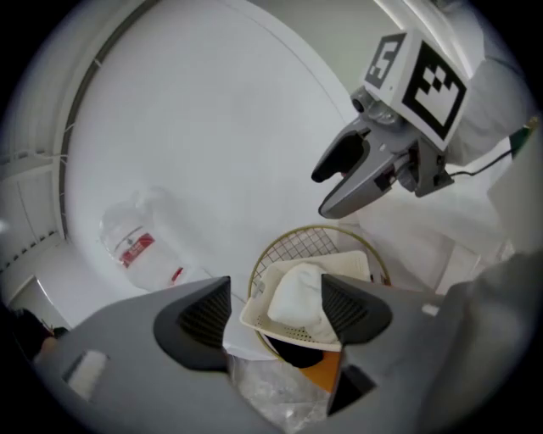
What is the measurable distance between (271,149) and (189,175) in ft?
1.184

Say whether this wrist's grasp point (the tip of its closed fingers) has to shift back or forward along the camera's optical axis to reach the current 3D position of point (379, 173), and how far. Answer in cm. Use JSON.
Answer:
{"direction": "back", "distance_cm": 3.1}

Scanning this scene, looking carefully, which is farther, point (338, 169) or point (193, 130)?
point (193, 130)

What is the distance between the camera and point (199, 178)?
1.586ft

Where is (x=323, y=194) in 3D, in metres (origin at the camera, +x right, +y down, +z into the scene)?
(0.213, -0.094, 0.527)

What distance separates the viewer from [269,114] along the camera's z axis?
407 mm

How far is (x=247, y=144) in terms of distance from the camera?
44.6 centimetres

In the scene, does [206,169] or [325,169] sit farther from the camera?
[206,169]

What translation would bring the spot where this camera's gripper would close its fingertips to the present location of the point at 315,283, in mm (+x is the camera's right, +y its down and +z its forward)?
(112, 145, 231)

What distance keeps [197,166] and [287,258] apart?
0.574 metres

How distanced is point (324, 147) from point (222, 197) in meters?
0.470

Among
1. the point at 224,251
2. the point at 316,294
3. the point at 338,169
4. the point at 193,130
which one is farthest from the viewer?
the point at 224,251

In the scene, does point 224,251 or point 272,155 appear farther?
point 224,251

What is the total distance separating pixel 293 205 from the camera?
1.775 ft

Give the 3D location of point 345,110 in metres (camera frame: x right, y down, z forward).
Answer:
(0.296, -0.439, 0.397)

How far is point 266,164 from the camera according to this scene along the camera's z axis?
47.7 cm

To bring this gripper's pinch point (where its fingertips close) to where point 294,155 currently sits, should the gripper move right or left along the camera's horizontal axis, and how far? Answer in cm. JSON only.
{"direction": "right", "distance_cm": 7.2}

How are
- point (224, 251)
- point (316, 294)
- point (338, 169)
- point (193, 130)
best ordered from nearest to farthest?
point (338, 169), point (316, 294), point (193, 130), point (224, 251)

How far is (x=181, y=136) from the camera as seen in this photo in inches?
16.32

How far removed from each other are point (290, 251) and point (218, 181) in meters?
0.446

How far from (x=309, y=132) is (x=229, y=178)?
14.38 inches

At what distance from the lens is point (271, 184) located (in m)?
0.506

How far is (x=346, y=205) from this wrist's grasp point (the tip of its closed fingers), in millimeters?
91

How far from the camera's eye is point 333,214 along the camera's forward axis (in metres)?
0.133

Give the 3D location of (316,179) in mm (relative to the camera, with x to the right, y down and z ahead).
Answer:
(67, -58, 191)

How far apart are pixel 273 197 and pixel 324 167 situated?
0.359 meters

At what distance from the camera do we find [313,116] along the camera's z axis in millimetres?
412
